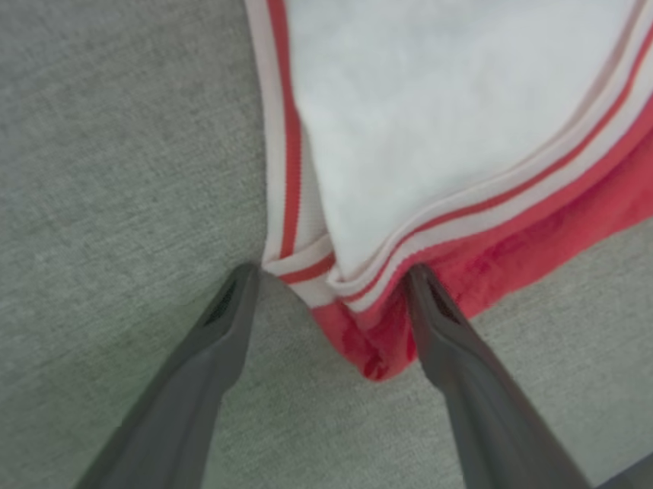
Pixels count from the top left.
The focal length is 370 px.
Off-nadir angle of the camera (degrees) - 20 degrees
